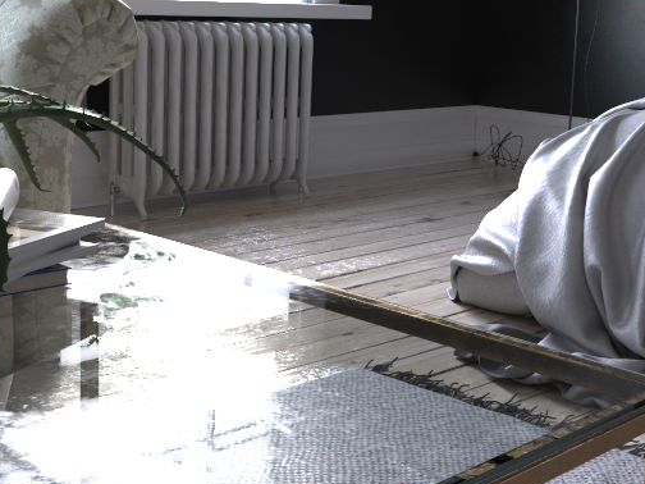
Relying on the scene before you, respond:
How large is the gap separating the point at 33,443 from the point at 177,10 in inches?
158

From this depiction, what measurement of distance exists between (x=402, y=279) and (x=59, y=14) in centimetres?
159

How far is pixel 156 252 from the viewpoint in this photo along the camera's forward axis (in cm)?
170

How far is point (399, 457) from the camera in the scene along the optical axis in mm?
987

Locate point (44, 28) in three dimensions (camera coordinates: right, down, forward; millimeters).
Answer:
(-703, -538, 2848)

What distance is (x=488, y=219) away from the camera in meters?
3.50

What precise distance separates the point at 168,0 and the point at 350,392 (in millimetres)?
3871

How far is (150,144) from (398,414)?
13.1ft

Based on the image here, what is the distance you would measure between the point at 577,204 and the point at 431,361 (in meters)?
2.00

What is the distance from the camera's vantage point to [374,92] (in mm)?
6240

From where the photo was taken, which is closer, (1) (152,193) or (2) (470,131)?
(1) (152,193)

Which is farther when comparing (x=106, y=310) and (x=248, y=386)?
(x=106, y=310)

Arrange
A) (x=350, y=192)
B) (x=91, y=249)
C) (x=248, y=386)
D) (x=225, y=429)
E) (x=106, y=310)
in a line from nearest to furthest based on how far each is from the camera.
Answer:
(x=225, y=429)
(x=248, y=386)
(x=106, y=310)
(x=91, y=249)
(x=350, y=192)

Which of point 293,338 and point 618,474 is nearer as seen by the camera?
point 293,338

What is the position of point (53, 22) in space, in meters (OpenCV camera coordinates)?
(-0.68, -0.56, 2.85)

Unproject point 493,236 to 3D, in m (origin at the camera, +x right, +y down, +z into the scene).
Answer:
(0.51, -0.02, 3.37)

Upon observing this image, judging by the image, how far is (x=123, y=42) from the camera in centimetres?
298

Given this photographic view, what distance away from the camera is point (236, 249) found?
14.0 ft

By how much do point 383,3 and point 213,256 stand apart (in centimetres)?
469

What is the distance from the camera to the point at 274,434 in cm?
103

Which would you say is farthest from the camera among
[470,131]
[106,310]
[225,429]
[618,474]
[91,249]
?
[470,131]

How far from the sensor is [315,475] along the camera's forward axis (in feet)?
3.10

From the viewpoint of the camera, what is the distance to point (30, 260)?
1.43 metres
